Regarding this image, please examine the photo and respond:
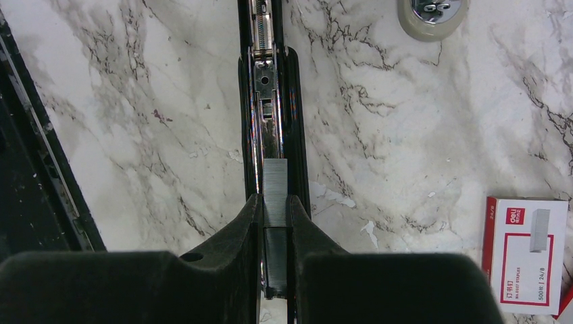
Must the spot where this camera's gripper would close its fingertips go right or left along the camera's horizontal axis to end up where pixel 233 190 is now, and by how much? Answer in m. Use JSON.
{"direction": "left", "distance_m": 0.031}

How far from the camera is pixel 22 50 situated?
19.9 cm

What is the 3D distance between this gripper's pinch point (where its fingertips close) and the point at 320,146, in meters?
0.054

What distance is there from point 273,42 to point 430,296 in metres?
0.152

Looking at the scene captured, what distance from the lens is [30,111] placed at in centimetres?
20.7

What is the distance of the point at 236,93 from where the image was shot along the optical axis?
0.618 ft

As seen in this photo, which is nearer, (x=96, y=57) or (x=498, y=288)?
(x=498, y=288)

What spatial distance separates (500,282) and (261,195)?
152 mm

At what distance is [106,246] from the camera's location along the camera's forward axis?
20.5cm

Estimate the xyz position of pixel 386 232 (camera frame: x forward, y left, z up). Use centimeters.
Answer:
(18.7, -6.3, -4.4)

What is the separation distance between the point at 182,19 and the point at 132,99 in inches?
2.43

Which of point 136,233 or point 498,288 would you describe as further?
point 136,233

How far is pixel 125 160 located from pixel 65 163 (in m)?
0.046

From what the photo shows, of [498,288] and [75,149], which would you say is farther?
[75,149]

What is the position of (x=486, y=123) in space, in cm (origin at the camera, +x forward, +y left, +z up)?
(17.6, -12.1, 2.5)

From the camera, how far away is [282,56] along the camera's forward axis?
160mm

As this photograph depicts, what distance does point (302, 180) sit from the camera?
17.5 centimetres

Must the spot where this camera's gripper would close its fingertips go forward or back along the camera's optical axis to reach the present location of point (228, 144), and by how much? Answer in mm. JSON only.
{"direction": "forward", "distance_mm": 42}

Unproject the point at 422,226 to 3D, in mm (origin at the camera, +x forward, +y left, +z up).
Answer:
(184, -85, -40)

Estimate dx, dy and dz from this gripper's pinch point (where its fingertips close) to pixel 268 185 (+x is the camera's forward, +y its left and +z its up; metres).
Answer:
(0.006, 0.005, 0.007)

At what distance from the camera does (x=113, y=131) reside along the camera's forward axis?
0.198m

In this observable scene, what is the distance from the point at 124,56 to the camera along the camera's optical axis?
193 mm

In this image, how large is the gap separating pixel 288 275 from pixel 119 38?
0.603 ft

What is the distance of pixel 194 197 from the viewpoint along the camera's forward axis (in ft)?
0.643

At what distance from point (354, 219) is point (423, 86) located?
0.303ft
